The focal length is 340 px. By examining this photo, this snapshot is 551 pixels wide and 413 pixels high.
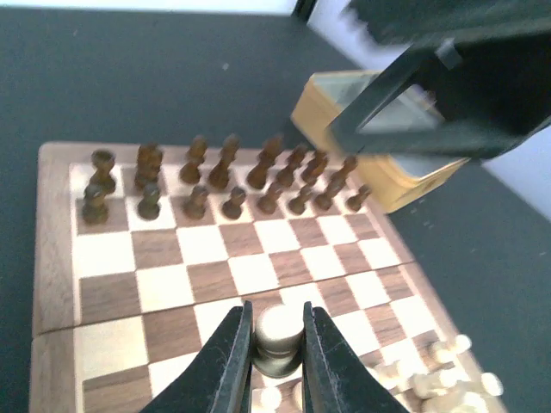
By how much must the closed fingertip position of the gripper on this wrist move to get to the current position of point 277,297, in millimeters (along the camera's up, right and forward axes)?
(-28, 0, 138)

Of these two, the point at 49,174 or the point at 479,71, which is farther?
the point at 49,174

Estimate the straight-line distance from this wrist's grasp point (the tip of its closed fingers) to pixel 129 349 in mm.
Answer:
124

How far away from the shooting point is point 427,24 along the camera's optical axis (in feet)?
0.27

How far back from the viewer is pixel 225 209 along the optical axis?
26.0cm

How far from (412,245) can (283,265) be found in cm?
17.9

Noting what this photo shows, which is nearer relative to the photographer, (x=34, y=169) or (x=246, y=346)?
(x=246, y=346)

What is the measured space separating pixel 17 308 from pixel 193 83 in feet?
0.98

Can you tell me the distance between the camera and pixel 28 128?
0.903ft

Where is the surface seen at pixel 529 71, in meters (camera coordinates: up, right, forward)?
(0.053, 0.098, 0.131)

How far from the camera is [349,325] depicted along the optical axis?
0.24 m

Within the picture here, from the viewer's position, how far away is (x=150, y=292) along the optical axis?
20.4cm

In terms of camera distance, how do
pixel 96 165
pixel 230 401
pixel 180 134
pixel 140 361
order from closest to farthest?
pixel 230 401 → pixel 140 361 → pixel 96 165 → pixel 180 134

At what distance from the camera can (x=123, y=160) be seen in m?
0.26

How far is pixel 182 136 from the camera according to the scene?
1.106 feet

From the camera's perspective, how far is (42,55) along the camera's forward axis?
337 mm

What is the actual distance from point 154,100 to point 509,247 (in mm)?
468

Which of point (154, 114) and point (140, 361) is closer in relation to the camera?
point (140, 361)

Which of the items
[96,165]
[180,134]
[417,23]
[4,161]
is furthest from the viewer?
[180,134]

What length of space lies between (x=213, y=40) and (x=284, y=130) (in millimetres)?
202

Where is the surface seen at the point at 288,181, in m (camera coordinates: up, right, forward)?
(0.024, 0.011, 0.307)

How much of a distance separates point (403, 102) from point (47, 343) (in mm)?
504

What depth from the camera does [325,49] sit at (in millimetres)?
636

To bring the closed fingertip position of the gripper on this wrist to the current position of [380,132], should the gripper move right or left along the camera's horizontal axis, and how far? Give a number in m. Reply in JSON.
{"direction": "right", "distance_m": 0.044}

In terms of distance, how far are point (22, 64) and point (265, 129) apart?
246 mm

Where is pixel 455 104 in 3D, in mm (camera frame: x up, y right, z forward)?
(47, 81, 152)

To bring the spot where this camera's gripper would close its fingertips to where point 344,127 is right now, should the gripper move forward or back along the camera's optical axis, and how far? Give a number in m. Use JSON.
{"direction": "forward", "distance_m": 0.051}
